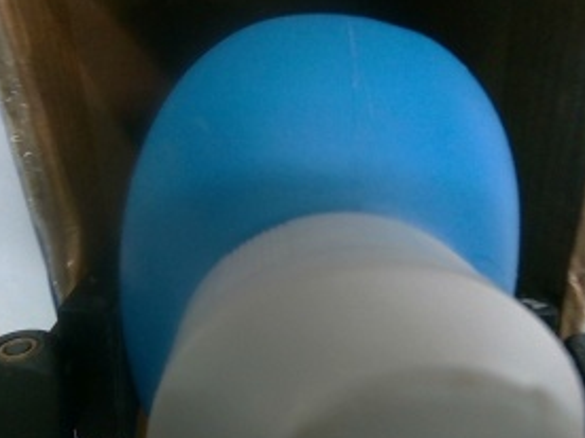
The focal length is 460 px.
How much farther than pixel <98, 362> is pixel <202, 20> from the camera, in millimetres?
134 mm
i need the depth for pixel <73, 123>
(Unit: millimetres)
86 mm
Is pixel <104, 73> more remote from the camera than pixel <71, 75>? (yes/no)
Yes
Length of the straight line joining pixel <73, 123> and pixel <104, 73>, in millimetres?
30 mm
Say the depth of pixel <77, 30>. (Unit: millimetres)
94 mm
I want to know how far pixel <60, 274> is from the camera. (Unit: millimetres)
77 mm
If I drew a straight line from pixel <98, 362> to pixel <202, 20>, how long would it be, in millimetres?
181 mm
